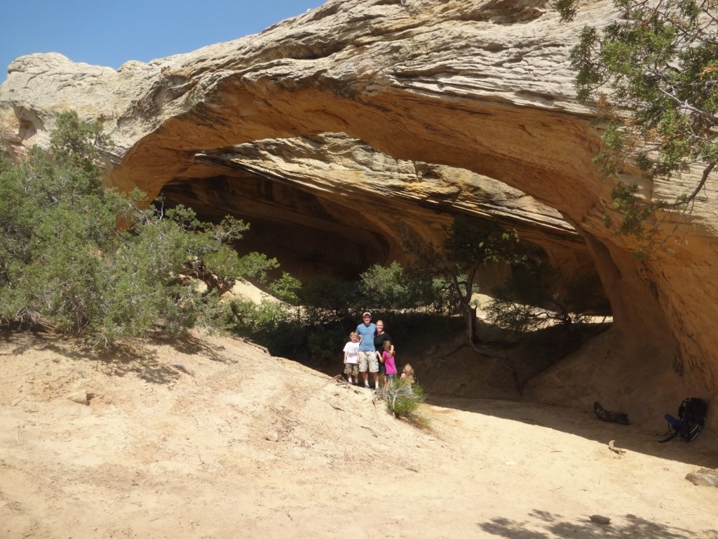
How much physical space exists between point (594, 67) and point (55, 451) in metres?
6.53

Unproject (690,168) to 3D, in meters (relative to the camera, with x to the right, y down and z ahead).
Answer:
(3.83, -1.16, 7.70)

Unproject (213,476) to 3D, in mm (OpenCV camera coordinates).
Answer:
(-1257, 1784, 5746)

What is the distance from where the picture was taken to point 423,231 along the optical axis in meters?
17.8

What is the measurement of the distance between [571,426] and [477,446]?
8.01 ft

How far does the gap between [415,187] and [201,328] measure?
24.0 feet

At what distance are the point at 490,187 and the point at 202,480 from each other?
10890 mm

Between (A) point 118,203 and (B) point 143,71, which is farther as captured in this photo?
(B) point 143,71

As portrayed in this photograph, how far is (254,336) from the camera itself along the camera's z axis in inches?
670

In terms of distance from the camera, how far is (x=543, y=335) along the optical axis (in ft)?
48.7

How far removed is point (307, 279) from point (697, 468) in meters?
14.9

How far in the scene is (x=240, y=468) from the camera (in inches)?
239

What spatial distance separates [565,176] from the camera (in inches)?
378

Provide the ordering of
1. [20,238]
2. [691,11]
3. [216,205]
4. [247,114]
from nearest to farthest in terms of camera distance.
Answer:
[691,11] → [20,238] → [247,114] → [216,205]

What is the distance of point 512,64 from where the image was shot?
8930 millimetres

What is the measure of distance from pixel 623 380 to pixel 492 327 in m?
5.44

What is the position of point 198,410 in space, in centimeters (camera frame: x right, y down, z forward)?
(-168, 147, 696)

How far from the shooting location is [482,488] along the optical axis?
681 centimetres

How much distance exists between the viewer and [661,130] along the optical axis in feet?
19.5

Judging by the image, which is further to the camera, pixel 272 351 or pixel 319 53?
pixel 272 351

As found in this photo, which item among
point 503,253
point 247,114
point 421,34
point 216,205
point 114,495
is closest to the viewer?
point 114,495

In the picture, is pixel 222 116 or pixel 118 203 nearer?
pixel 118 203

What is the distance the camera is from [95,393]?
654cm
